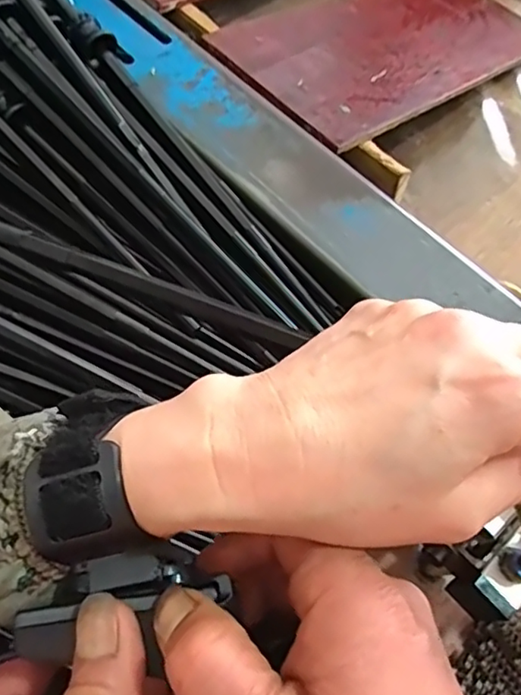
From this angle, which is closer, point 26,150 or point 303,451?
point 303,451

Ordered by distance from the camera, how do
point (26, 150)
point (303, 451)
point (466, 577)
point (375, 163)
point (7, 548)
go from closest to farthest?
point (303, 451) → point (7, 548) → point (466, 577) → point (26, 150) → point (375, 163)

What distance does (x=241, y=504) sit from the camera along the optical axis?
0.169 metres

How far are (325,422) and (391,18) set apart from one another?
55.8 centimetres

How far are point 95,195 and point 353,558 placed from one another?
31.6 cm

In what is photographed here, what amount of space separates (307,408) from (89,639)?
10.0 cm

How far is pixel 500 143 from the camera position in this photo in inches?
22.69

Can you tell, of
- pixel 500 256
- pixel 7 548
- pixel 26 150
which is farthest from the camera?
pixel 500 256

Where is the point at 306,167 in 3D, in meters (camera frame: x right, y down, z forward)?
(0.034, -0.135, 0.436)

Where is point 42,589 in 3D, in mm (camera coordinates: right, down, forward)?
(-79, 88, 206)

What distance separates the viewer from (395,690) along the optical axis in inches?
5.83

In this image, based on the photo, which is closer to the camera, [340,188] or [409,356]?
[409,356]

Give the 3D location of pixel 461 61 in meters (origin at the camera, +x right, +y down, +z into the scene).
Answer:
(0.194, -0.276, 0.567)

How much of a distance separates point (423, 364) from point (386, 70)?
45.0 cm

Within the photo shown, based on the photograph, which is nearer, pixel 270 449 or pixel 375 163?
pixel 270 449

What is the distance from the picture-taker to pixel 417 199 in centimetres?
54.1

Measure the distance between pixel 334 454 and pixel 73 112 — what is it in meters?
0.329

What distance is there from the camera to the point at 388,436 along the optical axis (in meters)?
0.163

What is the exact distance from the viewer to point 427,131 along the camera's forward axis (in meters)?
0.579

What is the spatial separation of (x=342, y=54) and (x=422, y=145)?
0.115 metres

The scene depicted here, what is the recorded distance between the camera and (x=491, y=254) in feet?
1.720

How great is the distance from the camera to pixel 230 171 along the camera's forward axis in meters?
0.429

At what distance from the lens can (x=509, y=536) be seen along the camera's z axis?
0.950ft
